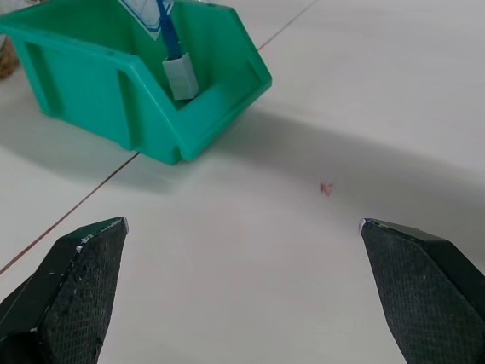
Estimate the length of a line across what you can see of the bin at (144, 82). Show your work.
Actual size ≈ 19.3 cm
Opposite edges: (29, 82), (271, 82)
Size in pixels = 271 - 29 = 242 px
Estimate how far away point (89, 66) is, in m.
0.219
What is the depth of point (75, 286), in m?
0.067
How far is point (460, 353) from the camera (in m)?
0.062
